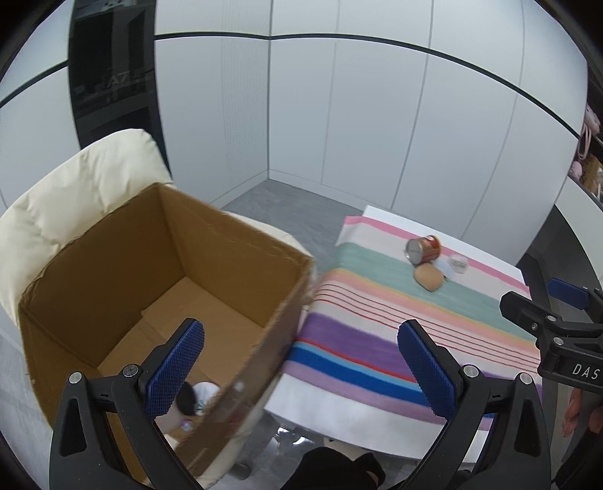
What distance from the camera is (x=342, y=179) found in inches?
52.31

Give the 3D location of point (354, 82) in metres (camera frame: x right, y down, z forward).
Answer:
(0.275, -0.871, 0.913)

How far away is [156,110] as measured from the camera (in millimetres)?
680

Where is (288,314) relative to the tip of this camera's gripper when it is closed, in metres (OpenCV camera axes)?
(-0.010, 0.019, 0.073)

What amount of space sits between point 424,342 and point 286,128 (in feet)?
4.83

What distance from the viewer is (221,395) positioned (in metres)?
0.13

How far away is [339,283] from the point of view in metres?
0.41

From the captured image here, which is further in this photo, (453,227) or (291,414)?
(453,227)

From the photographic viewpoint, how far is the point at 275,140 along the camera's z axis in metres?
1.39

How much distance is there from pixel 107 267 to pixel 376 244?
511mm

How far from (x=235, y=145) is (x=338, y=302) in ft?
3.83

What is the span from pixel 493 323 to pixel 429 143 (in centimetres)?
92.6

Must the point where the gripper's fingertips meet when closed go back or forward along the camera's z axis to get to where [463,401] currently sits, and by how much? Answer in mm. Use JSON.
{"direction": "back", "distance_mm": 84}

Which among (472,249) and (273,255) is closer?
(273,255)

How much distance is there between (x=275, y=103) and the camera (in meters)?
1.21

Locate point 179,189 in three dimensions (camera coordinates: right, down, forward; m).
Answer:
(-0.596, -0.321, 1.001)

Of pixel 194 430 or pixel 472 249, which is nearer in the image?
pixel 194 430

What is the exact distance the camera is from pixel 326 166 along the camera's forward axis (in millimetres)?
1326

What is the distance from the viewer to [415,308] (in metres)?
0.37

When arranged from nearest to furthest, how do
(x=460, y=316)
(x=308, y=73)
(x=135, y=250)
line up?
(x=135, y=250), (x=460, y=316), (x=308, y=73)

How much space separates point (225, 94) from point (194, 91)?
199 mm

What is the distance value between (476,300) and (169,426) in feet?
1.99

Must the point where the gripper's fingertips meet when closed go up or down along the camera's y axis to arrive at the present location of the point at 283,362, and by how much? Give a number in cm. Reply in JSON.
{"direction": "down", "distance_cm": 12.1}

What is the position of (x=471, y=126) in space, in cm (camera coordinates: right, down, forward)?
(80.2, -60.0, 73.0)

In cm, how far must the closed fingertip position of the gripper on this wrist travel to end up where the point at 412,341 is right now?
6.5

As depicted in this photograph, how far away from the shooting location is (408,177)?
1.09m

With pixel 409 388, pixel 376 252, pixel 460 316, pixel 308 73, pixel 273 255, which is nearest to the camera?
pixel 273 255
